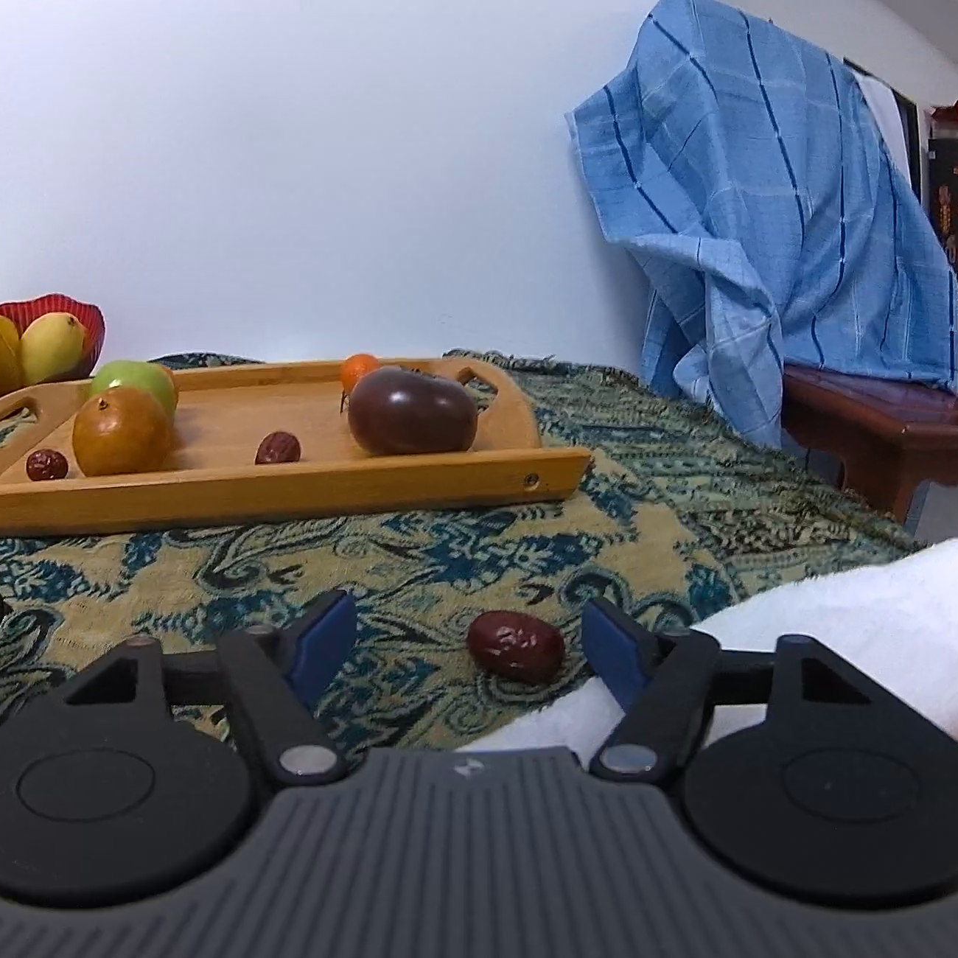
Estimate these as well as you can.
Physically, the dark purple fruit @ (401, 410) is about 6.4 cm in length.
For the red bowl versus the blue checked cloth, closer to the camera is the red bowl.
